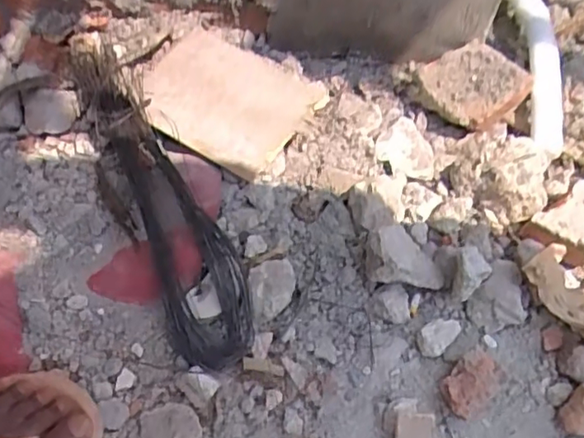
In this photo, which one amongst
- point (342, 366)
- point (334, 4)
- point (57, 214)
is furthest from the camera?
point (334, 4)

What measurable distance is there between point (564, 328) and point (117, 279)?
448mm

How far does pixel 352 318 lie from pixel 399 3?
38.1 centimetres

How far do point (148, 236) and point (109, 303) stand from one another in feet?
0.261

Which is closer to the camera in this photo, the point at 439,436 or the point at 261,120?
the point at 439,436

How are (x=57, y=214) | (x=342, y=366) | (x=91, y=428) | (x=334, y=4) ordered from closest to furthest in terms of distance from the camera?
(x=91, y=428), (x=342, y=366), (x=57, y=214), (x=334, y=4)

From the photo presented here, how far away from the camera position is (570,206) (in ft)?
2.030

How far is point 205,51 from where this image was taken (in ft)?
2.402

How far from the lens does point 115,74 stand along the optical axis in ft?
2.330

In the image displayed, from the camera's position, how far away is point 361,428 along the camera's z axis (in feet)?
1.736

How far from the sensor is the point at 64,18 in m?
0.795

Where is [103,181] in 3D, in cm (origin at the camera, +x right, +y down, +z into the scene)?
(-20.7, -4.1, 66.2)

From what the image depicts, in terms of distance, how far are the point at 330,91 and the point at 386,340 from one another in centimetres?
31.5

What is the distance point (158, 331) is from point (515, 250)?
37.3cm

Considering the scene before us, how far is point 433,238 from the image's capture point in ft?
2.108

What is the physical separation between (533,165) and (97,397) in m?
0.491

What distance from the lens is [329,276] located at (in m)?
0.613

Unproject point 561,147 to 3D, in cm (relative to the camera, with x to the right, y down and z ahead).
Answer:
(31.1, -8.3, 69.5)

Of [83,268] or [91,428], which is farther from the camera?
[83,268]

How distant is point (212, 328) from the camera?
22.55 inches

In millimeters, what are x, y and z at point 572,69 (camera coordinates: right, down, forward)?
(359, -191, 773)

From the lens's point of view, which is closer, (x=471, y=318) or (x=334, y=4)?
(x=471, y=318)

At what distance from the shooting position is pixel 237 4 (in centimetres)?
74.7
